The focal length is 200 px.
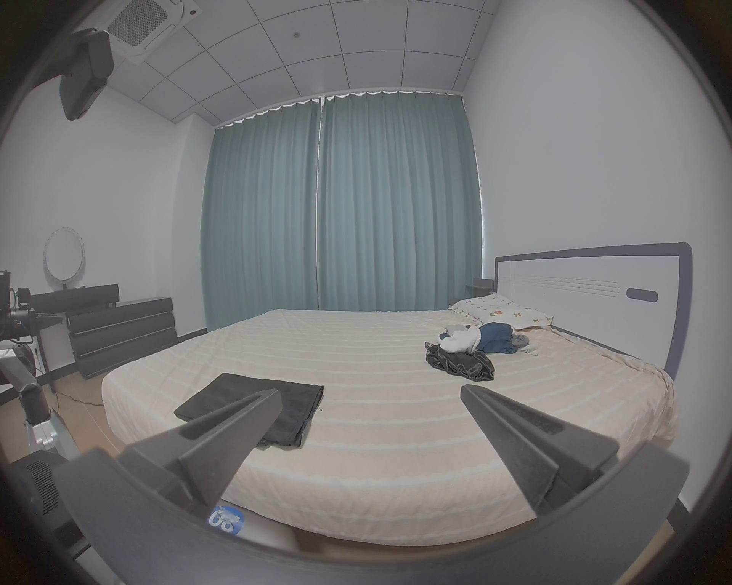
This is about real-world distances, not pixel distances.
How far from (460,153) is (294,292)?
234.0 centimetres

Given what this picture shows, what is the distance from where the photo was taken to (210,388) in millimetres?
442

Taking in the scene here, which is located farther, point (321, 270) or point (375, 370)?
point (321, 270)

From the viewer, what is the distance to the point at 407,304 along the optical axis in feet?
6.461

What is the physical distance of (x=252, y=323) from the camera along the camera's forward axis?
1.260 m

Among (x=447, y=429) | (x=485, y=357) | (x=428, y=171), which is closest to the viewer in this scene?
(x=447, y=429)

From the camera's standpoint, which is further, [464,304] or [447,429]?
[464,304]

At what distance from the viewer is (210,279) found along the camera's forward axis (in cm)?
211.4

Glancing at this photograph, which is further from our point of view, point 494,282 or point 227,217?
point 227,217

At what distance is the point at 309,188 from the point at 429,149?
4.386ft

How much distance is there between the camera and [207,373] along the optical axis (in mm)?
543

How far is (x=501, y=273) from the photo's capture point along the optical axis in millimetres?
1437

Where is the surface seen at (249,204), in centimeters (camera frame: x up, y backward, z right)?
(102.4, -197.3, -133.9)

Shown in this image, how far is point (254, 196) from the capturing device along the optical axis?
195.8cm

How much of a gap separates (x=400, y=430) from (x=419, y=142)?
2391mm

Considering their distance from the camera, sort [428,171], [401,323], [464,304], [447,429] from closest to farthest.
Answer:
1. [447,429]
2. [401,323]
3. [464,304]
4. [428,171]

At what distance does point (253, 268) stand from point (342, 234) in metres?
1.099

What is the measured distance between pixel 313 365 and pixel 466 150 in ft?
7.952

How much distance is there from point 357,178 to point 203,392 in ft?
6.816

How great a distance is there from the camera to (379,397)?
495 millimetres

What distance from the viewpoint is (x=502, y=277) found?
141.6cm

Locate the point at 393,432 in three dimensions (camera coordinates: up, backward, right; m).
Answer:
(-0.294, -0.361, 0.060)

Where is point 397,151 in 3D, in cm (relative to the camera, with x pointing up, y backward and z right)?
(148.2, -178.3, 33.4)
